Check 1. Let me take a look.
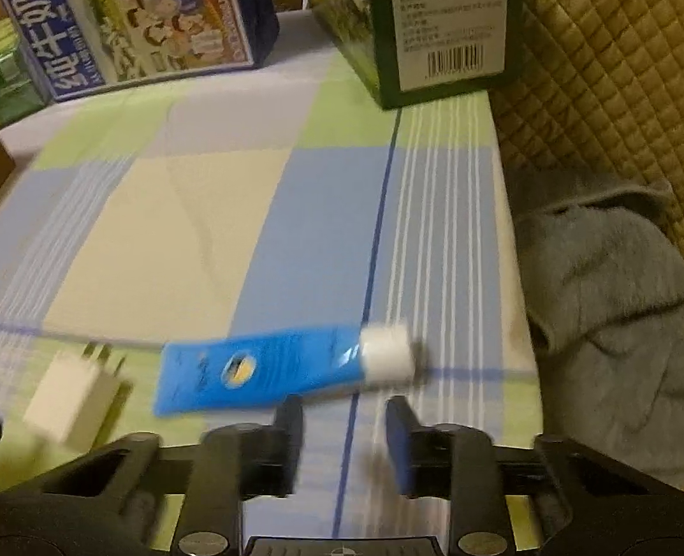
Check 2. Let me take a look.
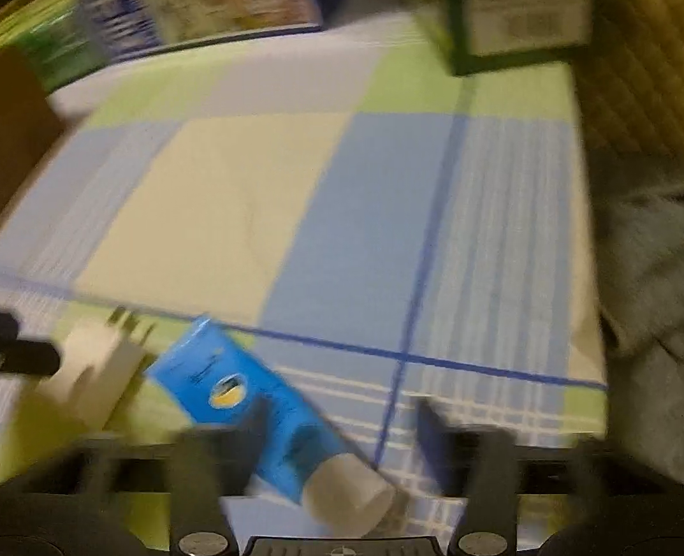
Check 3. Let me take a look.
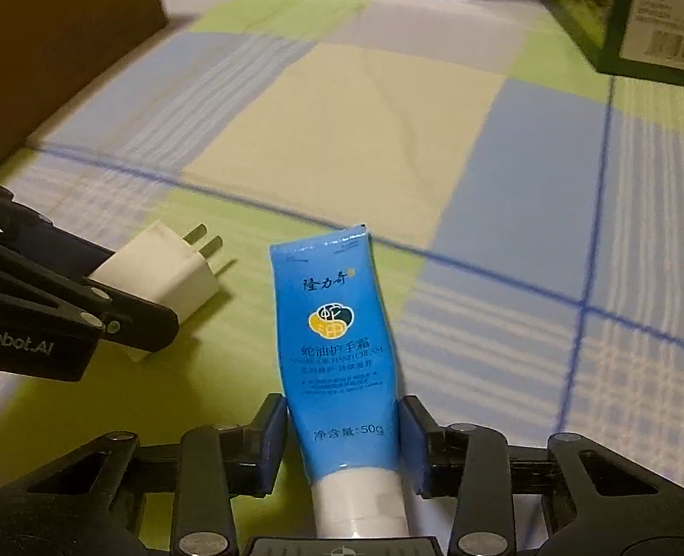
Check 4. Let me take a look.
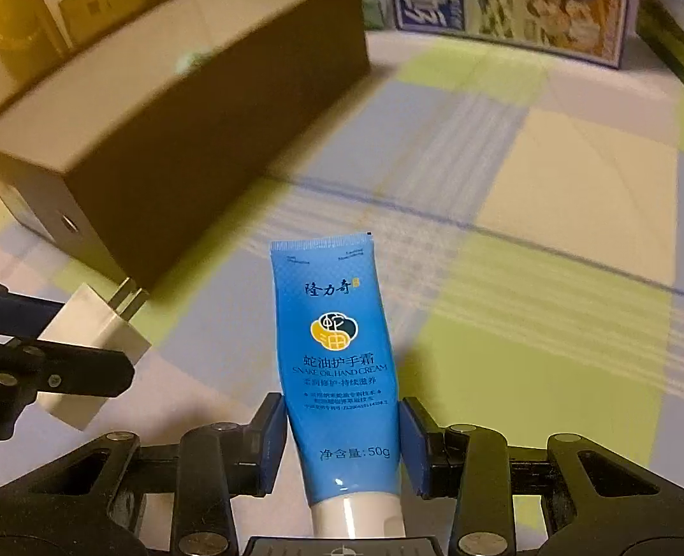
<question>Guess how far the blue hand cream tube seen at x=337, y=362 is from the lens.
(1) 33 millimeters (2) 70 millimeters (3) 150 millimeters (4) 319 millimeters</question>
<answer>3</answer>
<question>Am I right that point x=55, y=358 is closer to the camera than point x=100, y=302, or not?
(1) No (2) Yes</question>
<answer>2</answer>
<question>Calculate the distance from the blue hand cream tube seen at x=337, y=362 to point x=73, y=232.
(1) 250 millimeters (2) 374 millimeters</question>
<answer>1</answer>
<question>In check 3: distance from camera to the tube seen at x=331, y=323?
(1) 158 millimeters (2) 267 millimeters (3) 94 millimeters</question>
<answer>1</answer>
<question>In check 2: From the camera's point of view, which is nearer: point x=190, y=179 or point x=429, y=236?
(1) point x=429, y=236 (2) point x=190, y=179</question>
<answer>1</answer>
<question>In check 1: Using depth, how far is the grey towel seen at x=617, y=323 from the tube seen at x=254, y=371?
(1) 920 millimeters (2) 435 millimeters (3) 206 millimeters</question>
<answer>2</answer>
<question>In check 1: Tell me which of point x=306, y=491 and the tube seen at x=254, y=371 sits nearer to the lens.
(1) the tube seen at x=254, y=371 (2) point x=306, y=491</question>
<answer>2</answer>
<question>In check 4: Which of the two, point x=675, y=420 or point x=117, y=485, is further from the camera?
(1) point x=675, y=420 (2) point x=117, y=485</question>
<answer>1</answer>
